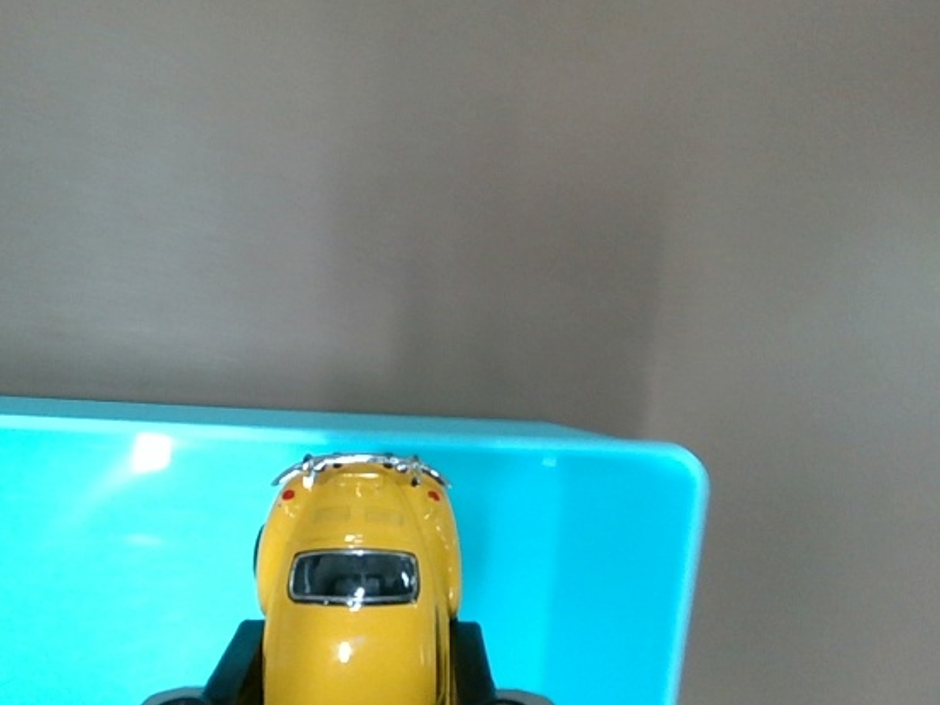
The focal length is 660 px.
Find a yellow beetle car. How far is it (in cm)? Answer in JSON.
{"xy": [358, 542], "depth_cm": 14.1}
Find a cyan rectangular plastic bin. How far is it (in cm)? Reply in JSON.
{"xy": [51, 559], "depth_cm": 27.8}
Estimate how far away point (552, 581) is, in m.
0.300
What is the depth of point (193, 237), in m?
0.272
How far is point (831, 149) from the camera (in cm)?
29.8
